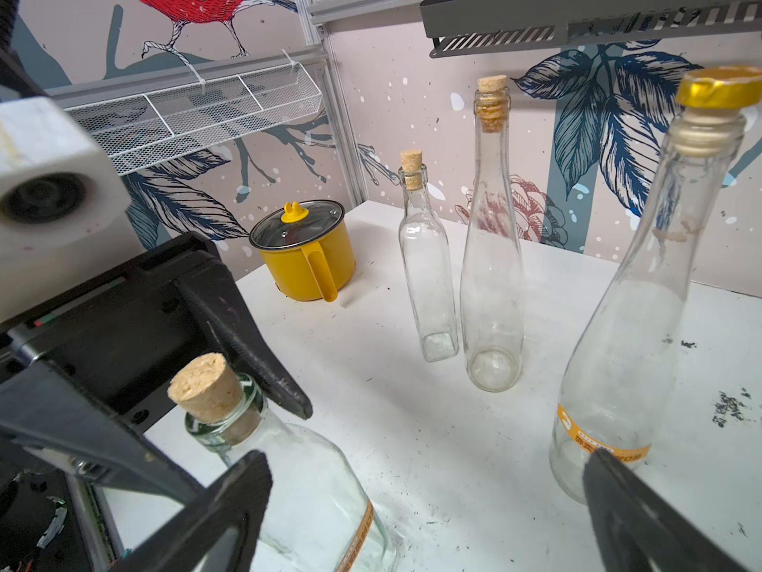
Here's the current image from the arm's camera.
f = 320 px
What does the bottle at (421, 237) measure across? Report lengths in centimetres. I'd say 5.4 centimetres.
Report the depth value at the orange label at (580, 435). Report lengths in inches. I'd estimate 10.2 inches.
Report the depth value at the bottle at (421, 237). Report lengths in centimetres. Estimated at 36.2 centimetres.
